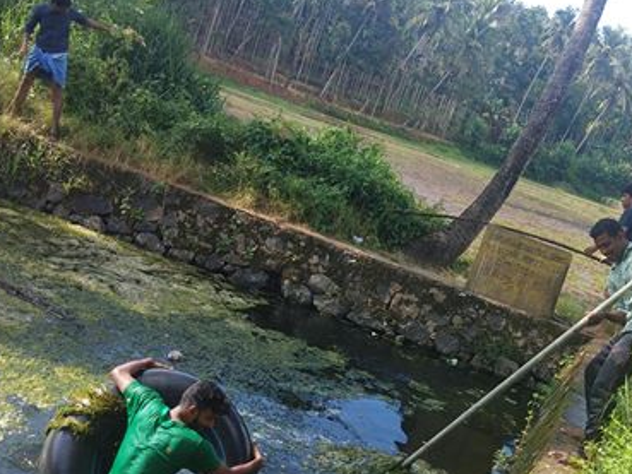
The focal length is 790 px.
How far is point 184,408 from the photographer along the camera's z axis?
12.3ft

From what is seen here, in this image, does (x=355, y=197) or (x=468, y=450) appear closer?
(x=468, y=450)

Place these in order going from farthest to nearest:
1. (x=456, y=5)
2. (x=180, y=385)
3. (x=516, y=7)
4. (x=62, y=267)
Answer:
1. (x=516, y=7)
2. (x=456, y=5)
3. (x=62, y=267)
4. (x=180, y=385)

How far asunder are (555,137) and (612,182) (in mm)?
6452

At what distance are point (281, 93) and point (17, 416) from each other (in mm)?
36462

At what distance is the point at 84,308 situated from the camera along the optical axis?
22.2ft

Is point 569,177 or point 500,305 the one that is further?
point 569,177

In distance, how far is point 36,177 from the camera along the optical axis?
9.53 meters

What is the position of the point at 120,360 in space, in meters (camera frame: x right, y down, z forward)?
(-1.43, 0.91, 5.96)

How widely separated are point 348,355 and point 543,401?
2042mm

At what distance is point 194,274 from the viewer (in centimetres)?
917

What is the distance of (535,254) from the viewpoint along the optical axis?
9.43 metres

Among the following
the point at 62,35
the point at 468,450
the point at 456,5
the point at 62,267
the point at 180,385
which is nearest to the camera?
the point at 180,385

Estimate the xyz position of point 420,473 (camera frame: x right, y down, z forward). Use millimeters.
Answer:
(765, 1729, 5687)

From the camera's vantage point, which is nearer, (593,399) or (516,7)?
(593,399)

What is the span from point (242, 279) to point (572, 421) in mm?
4829

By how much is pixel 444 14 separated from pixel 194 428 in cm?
4636

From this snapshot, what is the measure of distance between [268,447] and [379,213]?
220 inches

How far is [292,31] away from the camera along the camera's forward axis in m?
44.7

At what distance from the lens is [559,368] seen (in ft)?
29.2

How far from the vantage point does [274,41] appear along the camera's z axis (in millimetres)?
45342

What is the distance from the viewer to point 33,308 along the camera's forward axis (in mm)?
6405

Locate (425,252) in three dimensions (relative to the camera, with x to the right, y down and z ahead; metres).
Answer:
(1.49, 0.21, 10.61)
